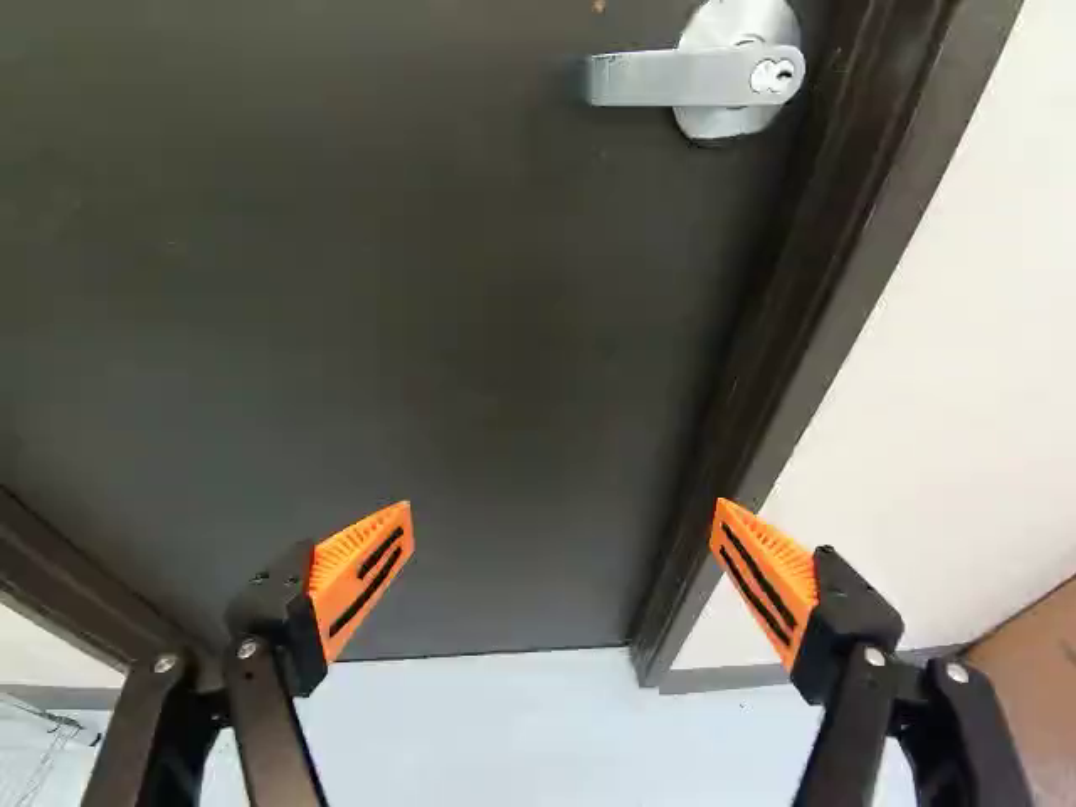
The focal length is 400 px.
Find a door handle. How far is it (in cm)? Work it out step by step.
Pixel: (648, 76)
Edges: (585, 71), (806, 71)
Apparent span = 806 − 585 = 221 px
Physical span ≈ 12.5 cm
Distance from the camera = focal length × physical span ÷ apparent span = 400 × 12.5 ÷ 221 = 22.6 cm
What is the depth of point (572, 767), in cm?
74.6
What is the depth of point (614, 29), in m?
0.259
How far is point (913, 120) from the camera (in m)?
0.222
